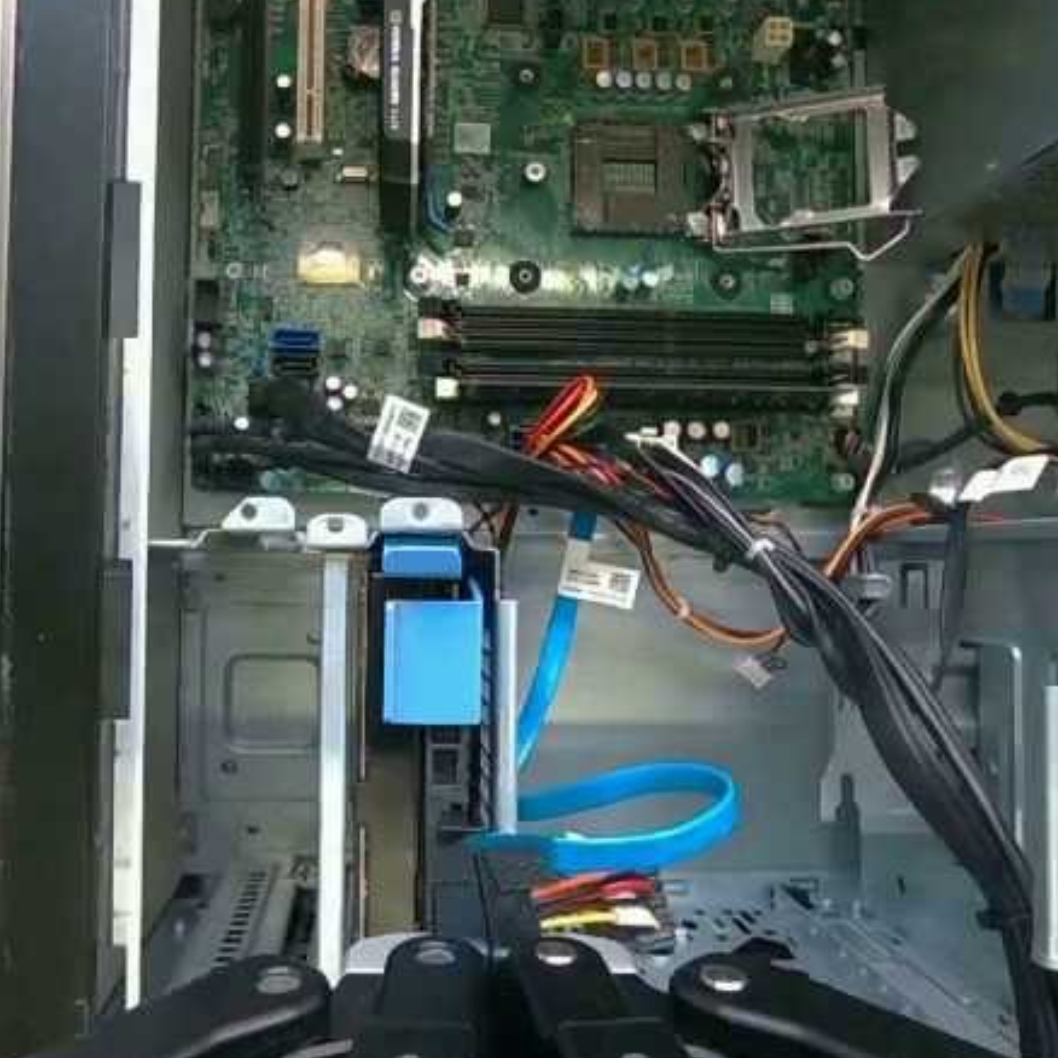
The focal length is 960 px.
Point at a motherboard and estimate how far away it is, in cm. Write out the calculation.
Location: (462, 160)
Edges: (196, 217), (832, 217)
Size in the image = 832 − 196 = 636 px
Actual size ≈ 22.4 cm
Depth = focal length × actual size ÷ size in the image = 960 × 22.4 ÷ 636 = 33.8 cm
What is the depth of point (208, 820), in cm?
35.0
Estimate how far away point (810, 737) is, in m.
0.364
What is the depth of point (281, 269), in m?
0.345
